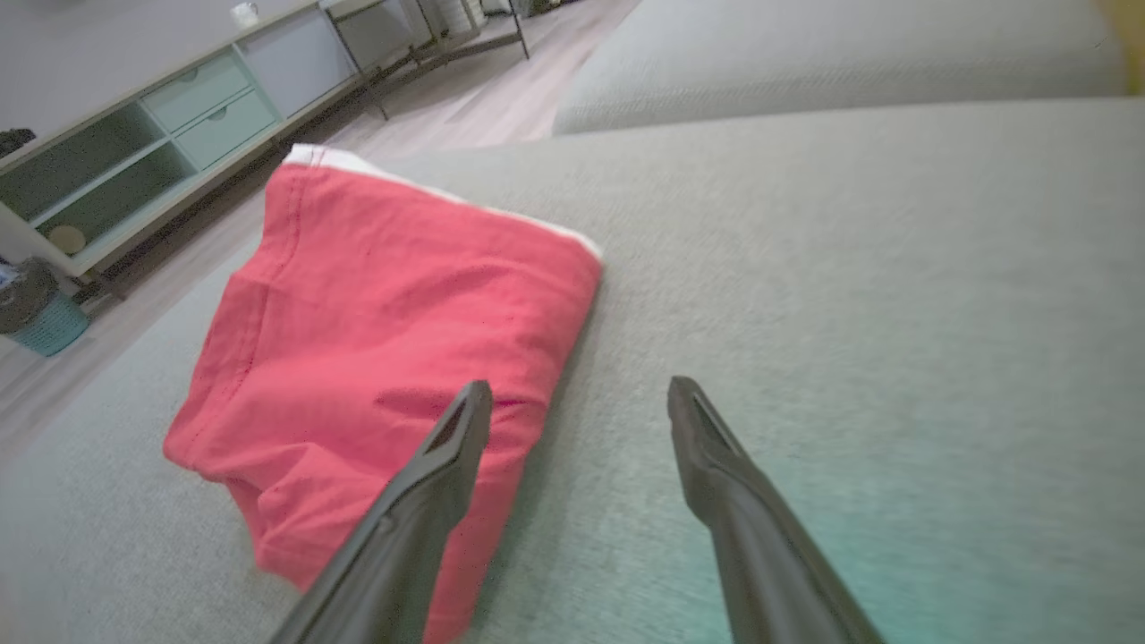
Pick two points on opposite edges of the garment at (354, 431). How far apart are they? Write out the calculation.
Actual size ≈ 14.7 cm
Opposite edges: (296, 584), (445, 195)
Size in pixels = √((445 - 296)² + (584 - 195)²) = 417 px
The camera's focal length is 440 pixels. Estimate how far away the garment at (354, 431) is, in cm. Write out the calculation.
Depth = focal length · actual size / size in pixels = 440 · 14.7 / 417 = 15.5 cm
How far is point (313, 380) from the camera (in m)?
0.142
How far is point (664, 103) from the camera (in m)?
0.465
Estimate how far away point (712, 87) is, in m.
0.440
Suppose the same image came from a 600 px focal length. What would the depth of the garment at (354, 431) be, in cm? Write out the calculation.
Depth = focal length · actual size / size in pixels = 600 · 14.7 / 417 = 21.2 cm
